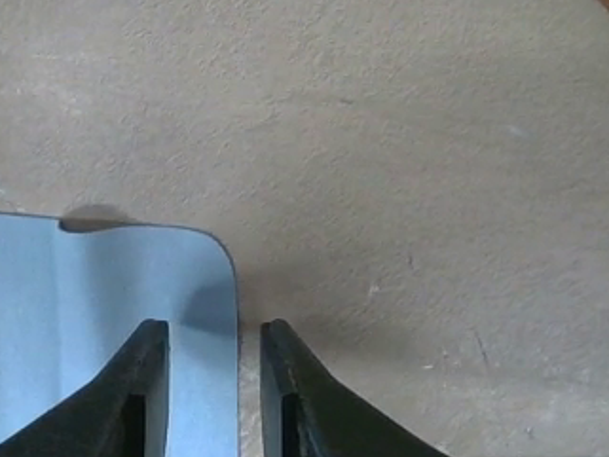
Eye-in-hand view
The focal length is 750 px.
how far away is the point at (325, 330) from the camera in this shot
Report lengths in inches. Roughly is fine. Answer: Depth: 6 inches.
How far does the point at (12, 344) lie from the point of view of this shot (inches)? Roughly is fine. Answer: Depth: 6 inches.
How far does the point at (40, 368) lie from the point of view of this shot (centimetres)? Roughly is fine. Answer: 16 centimetres or so.
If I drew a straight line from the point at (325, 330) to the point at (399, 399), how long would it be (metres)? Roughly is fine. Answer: I get 0.02 metres.
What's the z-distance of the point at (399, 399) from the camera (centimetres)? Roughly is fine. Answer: About 16 centimetres.
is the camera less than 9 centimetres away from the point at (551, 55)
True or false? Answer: false
